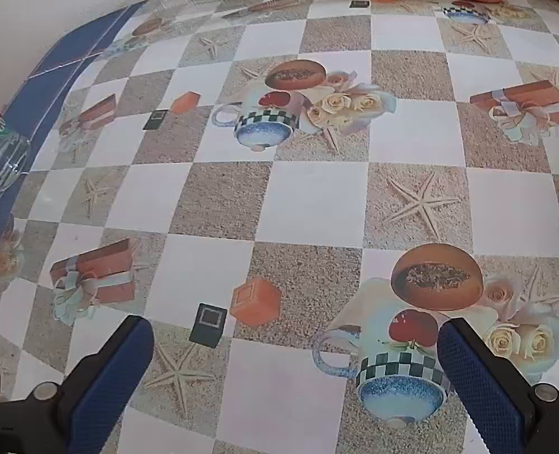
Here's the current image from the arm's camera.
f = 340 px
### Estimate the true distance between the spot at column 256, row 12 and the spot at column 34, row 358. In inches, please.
Estimated: 16.3 in.

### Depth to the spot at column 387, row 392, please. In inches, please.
Roughly 6.0 in from the viewpoint.

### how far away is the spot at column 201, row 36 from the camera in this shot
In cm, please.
Close to 33.5 cm.

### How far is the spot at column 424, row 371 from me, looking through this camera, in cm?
Maybe 15.2 cm.

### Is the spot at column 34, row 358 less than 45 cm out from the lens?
Yes

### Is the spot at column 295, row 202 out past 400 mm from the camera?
No

